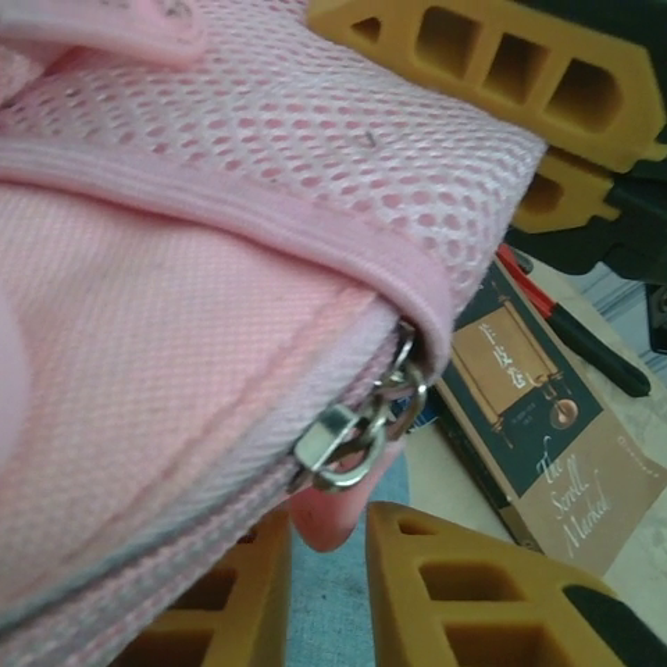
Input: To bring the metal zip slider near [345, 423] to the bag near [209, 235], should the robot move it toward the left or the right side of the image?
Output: Left
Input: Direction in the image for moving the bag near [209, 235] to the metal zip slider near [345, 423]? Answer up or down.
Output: Down
